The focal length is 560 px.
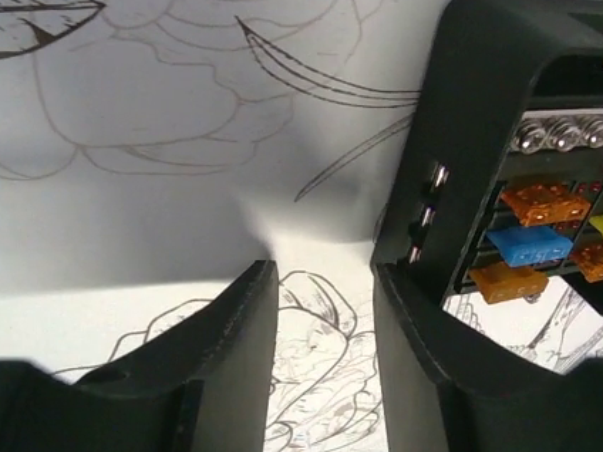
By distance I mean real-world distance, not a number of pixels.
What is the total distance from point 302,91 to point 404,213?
0.144 feet

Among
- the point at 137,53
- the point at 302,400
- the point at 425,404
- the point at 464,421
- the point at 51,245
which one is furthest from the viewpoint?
the point at 302,400

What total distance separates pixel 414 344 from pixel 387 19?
0.07m

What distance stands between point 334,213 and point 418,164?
2.7cm

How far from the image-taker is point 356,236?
157 mm

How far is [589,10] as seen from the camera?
0.12m

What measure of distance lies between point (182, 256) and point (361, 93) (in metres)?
0.06

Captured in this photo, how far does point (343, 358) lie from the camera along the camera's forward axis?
0.20 meters

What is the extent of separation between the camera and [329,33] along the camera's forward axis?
0.374 ft

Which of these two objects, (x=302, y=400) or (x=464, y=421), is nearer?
(x=464, y=421)

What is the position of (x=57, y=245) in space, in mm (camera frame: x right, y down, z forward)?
(-54, 4, 125)

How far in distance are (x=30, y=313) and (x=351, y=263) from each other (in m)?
0.09

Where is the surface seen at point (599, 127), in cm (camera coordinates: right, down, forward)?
(6.6, -2.2, 11.8)

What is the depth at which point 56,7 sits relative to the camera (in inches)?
3.72

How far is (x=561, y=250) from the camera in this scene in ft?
0.44

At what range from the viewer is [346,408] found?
0.717 feet

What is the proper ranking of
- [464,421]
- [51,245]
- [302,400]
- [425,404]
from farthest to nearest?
1. [302,400]
2. [51,245]
3. [425,404]
4. [464,421]

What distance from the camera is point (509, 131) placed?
0.10 meters

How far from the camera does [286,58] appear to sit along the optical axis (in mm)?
115

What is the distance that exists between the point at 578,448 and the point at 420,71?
0.10m

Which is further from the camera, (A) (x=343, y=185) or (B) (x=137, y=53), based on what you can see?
(A) (x=343, y=185)

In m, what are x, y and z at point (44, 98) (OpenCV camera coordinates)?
(-0.047, -0.024, 0.104)

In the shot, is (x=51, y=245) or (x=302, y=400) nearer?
(x=51, y=245)
